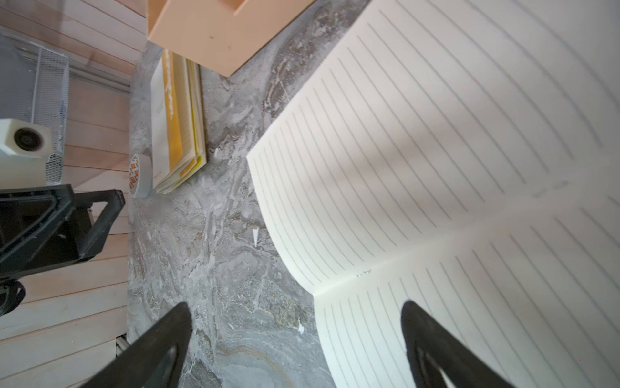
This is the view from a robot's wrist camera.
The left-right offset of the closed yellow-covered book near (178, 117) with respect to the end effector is 17.6 cm left.
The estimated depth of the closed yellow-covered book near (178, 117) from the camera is 31.3 cm.
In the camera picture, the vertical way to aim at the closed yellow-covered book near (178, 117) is up.
